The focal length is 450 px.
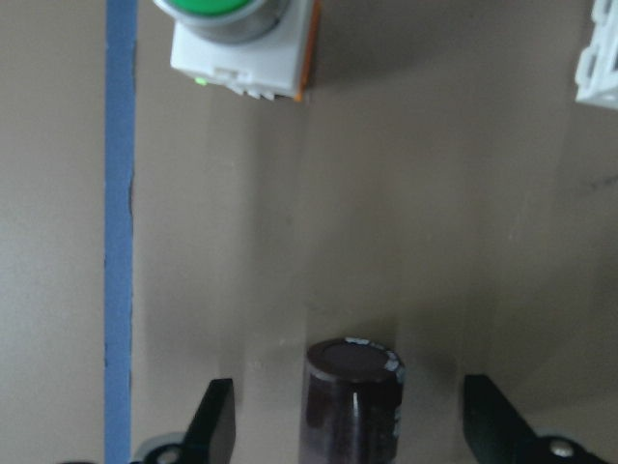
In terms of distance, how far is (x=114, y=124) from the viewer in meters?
0.145

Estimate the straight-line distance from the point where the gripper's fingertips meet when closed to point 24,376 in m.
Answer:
0.117

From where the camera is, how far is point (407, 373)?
0.151 m

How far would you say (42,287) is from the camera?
6.12 inches

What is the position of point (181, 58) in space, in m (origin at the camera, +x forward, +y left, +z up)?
(0.105, 0.031, 0.041)

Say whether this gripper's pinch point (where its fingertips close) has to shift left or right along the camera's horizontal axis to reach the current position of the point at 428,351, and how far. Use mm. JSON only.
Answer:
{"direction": "right", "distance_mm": 27}

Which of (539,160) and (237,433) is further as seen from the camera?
(237,433)

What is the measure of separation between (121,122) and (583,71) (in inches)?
5.57

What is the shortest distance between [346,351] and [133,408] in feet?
0.268

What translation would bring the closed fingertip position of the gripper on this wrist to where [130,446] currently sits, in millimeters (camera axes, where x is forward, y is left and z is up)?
(2, 78, -20)

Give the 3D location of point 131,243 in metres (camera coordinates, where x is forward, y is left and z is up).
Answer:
(0.150, 0.061, -0.004)

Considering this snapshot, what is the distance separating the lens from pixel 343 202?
5.64 inches

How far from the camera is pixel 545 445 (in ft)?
0.347

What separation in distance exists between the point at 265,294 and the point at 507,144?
90 millimetres

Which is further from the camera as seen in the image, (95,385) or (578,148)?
(95,385)

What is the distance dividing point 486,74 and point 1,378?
19.6 cm

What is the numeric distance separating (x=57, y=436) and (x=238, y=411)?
2.73 inches

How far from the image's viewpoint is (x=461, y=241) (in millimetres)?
142

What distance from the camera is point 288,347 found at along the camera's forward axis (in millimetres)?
152

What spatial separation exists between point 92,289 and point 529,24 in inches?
6.43

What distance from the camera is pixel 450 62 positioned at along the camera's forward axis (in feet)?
0.441

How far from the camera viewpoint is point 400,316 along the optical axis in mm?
148

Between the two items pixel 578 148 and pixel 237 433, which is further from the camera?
pixel 237 433

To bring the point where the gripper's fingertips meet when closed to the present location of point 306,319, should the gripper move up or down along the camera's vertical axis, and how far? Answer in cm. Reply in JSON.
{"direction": "up", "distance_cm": 2.9}

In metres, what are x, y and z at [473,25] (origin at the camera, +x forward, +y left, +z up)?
(0.132, -0.048, 0.061)
